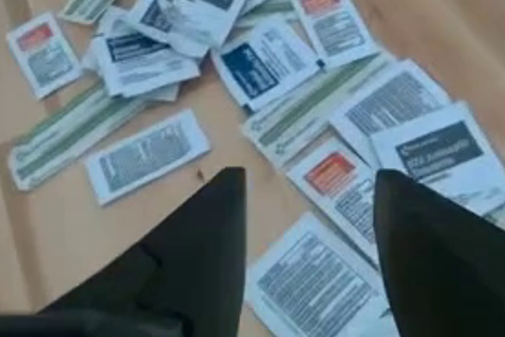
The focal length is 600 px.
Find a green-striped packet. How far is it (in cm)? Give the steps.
Position in the image: (288, 123)
Edge pixels: (258, 149), (364, 58)
Apparent size = √((364 − 258)² + (149 − 58)²) = 140 px
True size ≈ 7.6 cm
Depth = focal length × true size / apparent size = 600 × 7.6 / 140 = 32.6 cm
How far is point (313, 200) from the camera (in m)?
0.285
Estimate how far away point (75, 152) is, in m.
0.324
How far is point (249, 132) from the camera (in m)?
0.312
